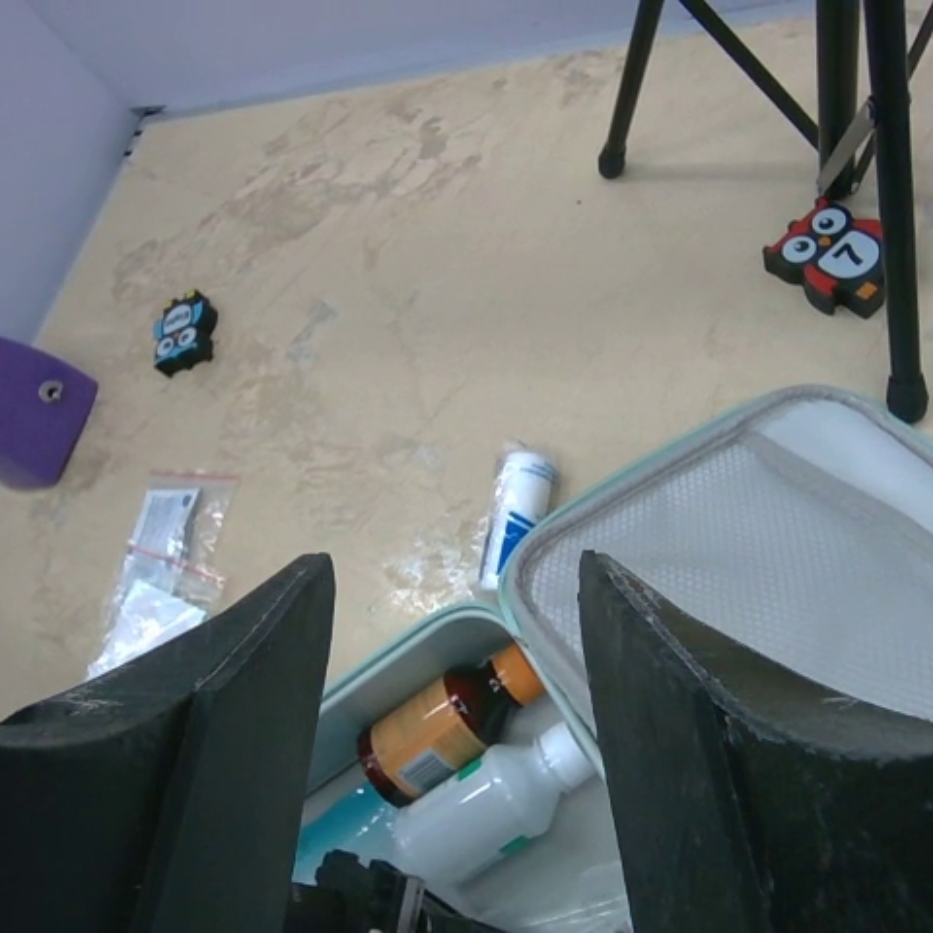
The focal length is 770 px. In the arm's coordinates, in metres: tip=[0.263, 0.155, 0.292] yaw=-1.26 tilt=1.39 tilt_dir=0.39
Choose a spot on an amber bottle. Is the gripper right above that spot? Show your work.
Amber bottle: pixel (446, 727)
Spot straight below the gripper: (698, 761)
Gap right in the image ≈ -0.110 m
Gap up in the image ≈ 0.017 m
Image right, in the arm's axes = (cos(yaw), sin(yaw)) = (cos(-1.26), sin(-1.26)) = (0.306, -0.952)
Image up, in the arm's axes = (-sin(yaw), cos(yaw)) = (0.952, 0.306)
Move = gap right * image right + gap up * image up = -0.110 * (0.306, -0.952) + 0.017 * (0.952, 0.306) = (-0.017, 0.110) m
Goal = tip + move = (0.263, 0.155) + (-0.017, 0.110) = (0.246, 0.265) m
Distance to move = sqrt((-0.017)^2 + 0.110^2) = 0.111 m
Lined up (within 0.02 m)? 0.111 >= 0.02, so no
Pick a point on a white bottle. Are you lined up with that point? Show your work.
White bottle: pixel (502, 797)
Spot straight below the gripper: (698, 761)
Gap right in the image ≈ -0.082 m
Gap up in the image ≈ -0.017 m
Image right, in the arm's axes = (cos(yaw), sin(yaw)) = (cos(-1.26), sin(-1.26)) = (0.306, -0.952)
Image up, in the arm's axes = (-sin(yaw), cos(yaw)) = (0.952, 0.306)
Move = gap right * image right + gap up * image up = -0.082 * (0.306, -0.952) + (-0.017) * (0.952, 0.306) = (-0.041, 0.073) m
Goal = tip + move = (0.263, 0.155) + (-0.041, 0.073) = (0.222, 0.228) m
Distance to move = sqrt((-0.041)^2 + 0.073^2) = 0.084 m
Lined up (within 0.02 m)? 0.084 >= 0.02, so no
